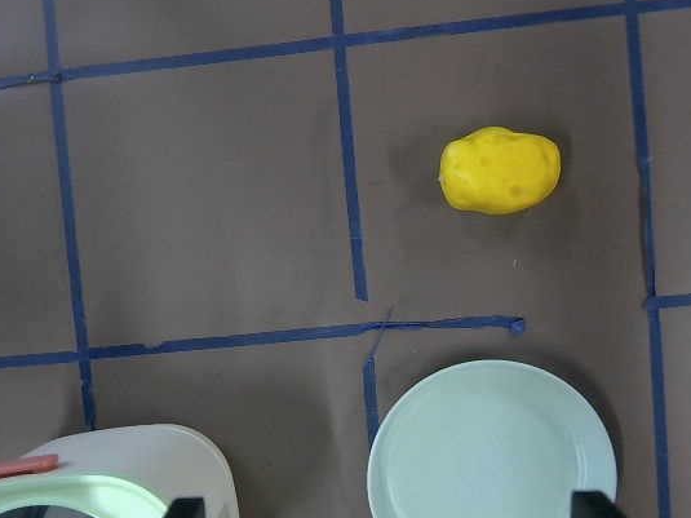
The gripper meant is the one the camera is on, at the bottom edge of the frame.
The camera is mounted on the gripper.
Measure the sideways offset of the potato at column 499, row 171 from the jaws.
10.3 cm to the right
Tell me whether the jaws would still fall short of the potato at column 499, row 171 once pushed 10 cm along their axis.
Yes
how much up/down does the arm need to go, in the gripper's frame, to face the potato at column 499, row 171 straight on
11.9 cm up
